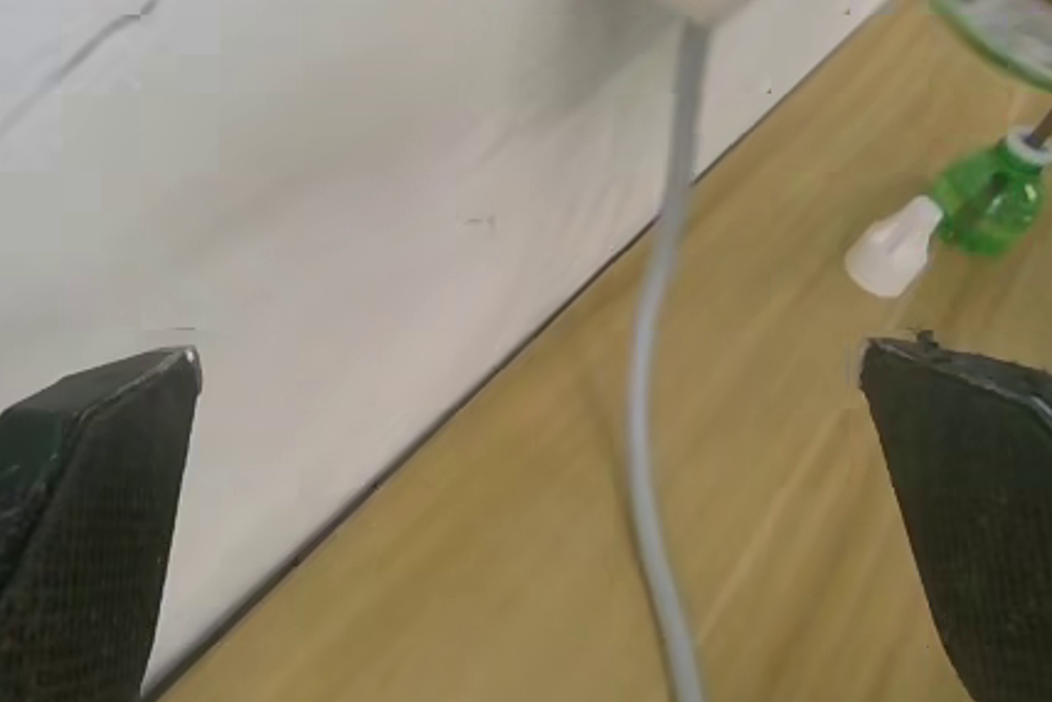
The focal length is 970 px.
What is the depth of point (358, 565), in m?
0.30
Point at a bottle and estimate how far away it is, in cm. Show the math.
Pixel: (989, 193)
Edges: (954, 247), (1029, 135)
Span in pixels = sqrt((1029 - 954)^2 + (247 - 135)^2) = 135 px
Physical span: about 5.6 cm
Depth = focal length * physical span / span in pixels = 970 * 5.6 / 135 = 40.2 cm
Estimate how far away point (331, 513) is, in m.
0.31
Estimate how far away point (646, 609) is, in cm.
30.5
